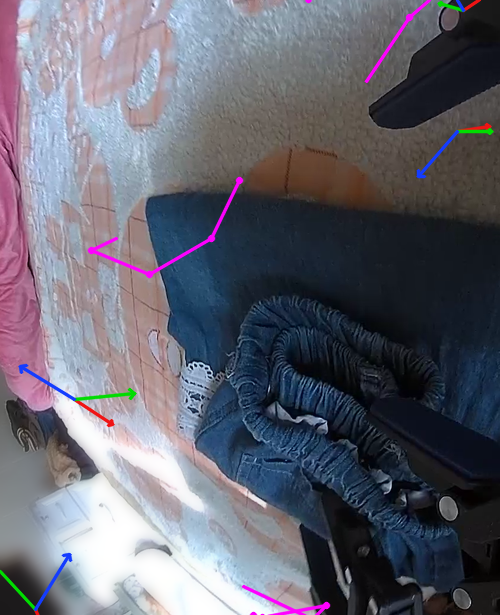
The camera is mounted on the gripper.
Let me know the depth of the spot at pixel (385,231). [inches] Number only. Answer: 5.0
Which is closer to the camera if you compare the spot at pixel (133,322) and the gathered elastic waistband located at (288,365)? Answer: gathered elastic waistband located at (288,365)
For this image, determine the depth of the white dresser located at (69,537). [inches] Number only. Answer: 49.7
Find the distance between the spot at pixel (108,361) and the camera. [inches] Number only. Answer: 17.7
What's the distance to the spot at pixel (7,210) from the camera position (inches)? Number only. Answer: 24.6
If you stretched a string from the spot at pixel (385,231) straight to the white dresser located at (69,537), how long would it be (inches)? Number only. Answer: 71.1
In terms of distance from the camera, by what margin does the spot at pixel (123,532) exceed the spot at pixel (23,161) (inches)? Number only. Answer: 31.3
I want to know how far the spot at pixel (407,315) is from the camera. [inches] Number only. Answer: 5.2
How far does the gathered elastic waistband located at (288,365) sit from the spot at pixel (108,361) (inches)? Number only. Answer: 14.6
